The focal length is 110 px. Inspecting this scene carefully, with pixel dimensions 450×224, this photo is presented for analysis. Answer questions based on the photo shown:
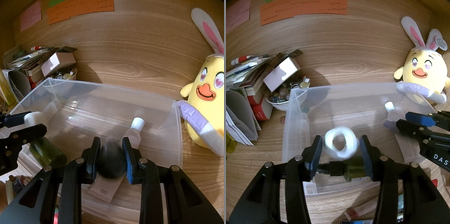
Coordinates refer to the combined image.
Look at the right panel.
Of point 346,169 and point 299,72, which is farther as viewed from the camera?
point 299,72

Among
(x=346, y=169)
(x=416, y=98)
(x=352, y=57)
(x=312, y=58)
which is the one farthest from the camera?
(x=352, y=57)

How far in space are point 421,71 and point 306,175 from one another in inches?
12.44

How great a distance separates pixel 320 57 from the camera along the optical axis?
0.784 feet

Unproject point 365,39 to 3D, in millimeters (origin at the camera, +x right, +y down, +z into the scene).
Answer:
(71, -191, 223)

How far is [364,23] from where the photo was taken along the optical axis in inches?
7.45

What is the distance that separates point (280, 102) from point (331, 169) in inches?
6.04

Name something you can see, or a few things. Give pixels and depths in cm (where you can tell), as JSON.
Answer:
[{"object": "green bottle", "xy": [353, 169], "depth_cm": 11.2}, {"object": "white tape roll", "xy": [341, 144], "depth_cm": 17.6}, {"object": "white cap", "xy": [389, 105], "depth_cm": 22.2}, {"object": "white box", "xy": [281, 75], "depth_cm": 17.5}, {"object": "yellow bunny-eared plush", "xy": [426, 79], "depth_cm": 19.2}, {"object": "clear plastic bin", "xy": [295, 120]}]

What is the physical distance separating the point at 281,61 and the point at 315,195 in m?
0.236

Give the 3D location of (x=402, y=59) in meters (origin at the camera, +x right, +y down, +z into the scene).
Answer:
(0.219, -0.179, 0.279)

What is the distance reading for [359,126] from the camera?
0.690 feet

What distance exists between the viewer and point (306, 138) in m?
0.177

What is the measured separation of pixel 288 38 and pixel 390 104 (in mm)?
286

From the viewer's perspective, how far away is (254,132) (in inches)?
6.69

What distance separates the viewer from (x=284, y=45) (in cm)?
19.1

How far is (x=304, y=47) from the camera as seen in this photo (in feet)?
0.694

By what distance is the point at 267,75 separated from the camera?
166 mm

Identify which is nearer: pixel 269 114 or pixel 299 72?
pixel 269 114
